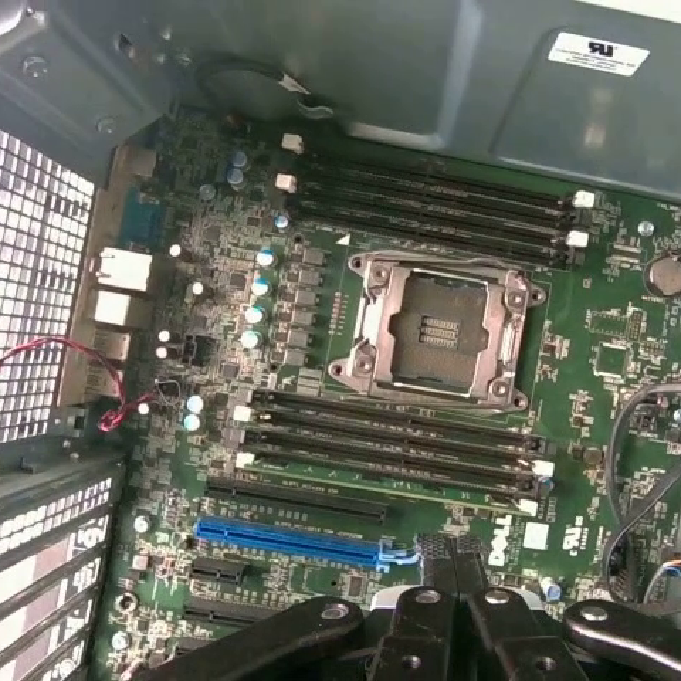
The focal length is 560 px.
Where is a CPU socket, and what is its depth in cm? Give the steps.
Position in the image: (441, 319)
Edges: (357, 316), (519, 344)
Apparent size = √((519 − 357)² + (344 − 316)²) = 164 px
True size ≈ 8.4 cm
Distance = focal length × true size ÷ apparent size = 560 × 8.4 ÷ 164 = 28.7 cm
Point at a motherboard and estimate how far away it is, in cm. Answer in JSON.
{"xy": [400, 339], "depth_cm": 28.6}
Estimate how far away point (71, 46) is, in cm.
17.6
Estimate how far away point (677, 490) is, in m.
0.294
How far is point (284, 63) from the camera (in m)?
0.232
